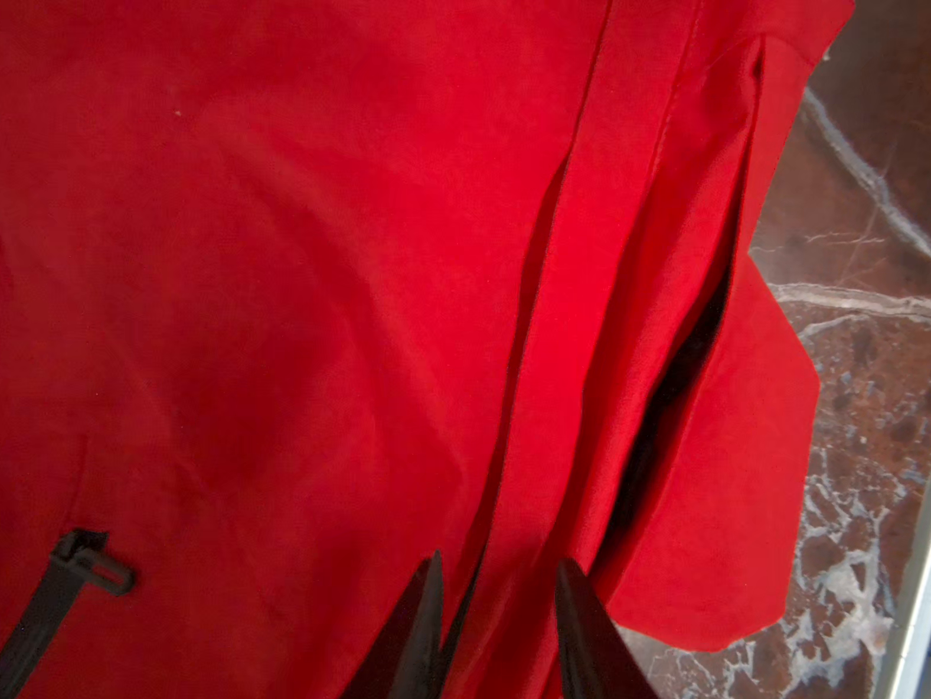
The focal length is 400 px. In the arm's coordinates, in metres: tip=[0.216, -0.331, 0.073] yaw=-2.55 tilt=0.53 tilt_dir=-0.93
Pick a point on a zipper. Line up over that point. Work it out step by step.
Zipper: at (82, 565)
Spot straight below the gripper: (497, 554)
Error right in the picture ≈ -0.150 m
Error up in the picture ≈ -0.016 m
Picture right, in the arm's axes = (cos(yaw), sin(yaw)) = (cos(-2.55), sin(-2.55)) = (-0.830, -0.558)
Picture up, in the arm's axes = (-sin(yaw), cos(yaw)) = (0.558, -0.830)
Move = error right * picture right + error up * picture up = -0.150 * (-0.830, -0.558) + (-0.016) * (0.558, -0.830) = (0.116, 0.097) m
Target = tip + move = (0.216, -0.331) + (0.116, 0.097) = (0.332, -0.234) m
Length of the move = sqrt(0.116^2 + 0.097^2) = 0.151 m
Lined up already (within 0.02 m)? 0.151 >= 0.02, so no
